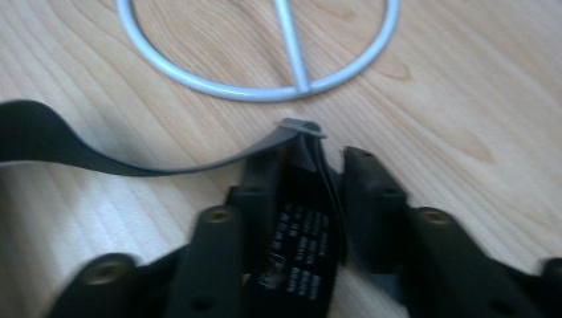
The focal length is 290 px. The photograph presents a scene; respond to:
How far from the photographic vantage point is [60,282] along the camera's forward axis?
97mm

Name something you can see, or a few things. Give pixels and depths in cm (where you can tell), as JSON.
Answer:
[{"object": "black strap", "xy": [100, 155], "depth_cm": 10.5}, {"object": "ring", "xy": [265, 86]}]

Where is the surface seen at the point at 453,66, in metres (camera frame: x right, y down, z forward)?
(0.083, -0.044, 0.138)

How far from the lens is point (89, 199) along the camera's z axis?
0.349ft

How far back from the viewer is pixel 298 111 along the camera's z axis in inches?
4.87

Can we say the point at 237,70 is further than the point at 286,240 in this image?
Yes

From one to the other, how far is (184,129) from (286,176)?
5.1 centimetres

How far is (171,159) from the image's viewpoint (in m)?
0.11

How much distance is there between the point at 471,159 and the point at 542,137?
38mm

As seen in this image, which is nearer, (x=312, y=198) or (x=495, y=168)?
(x=312, y=198)

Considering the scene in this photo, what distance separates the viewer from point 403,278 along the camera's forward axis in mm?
70

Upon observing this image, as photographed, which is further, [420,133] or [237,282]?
[420,133]

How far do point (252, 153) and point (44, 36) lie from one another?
11.5 cm

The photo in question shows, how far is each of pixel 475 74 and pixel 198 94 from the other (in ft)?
0.43

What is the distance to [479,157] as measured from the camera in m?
0.12

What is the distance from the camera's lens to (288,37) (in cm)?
11.7

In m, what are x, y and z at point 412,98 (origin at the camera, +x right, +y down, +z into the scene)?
(0.060, -0.027, 0.130)

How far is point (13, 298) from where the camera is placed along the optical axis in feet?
0.31
